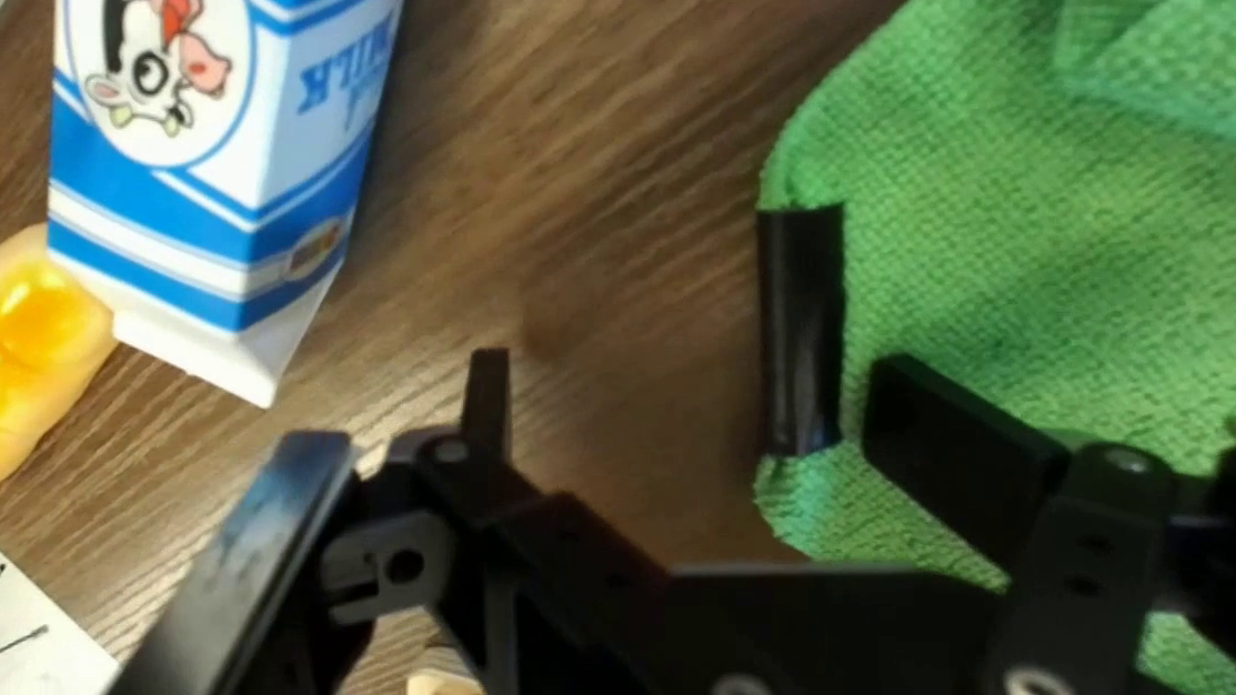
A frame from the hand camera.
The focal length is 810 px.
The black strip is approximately 0.6 in in width.
